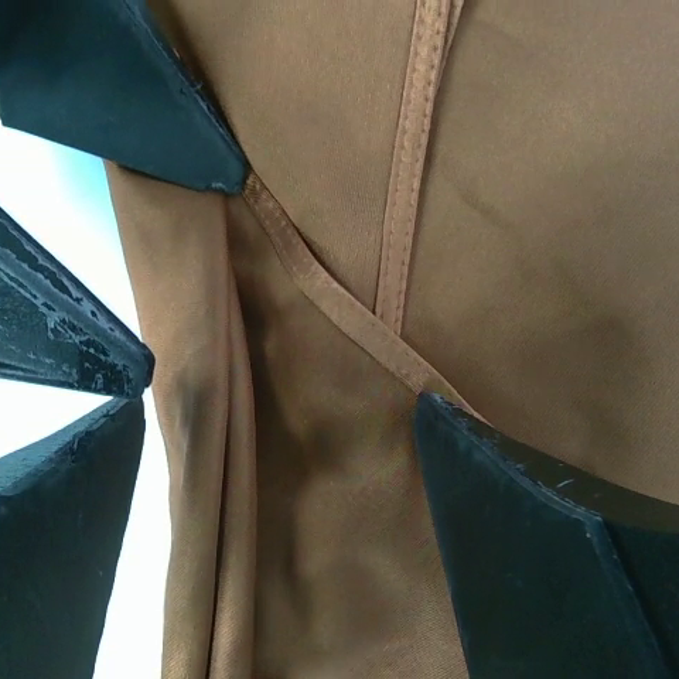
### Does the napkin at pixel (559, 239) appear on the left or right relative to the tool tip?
Right.

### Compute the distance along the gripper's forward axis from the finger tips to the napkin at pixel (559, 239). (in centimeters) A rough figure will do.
Approximately 3 cm.

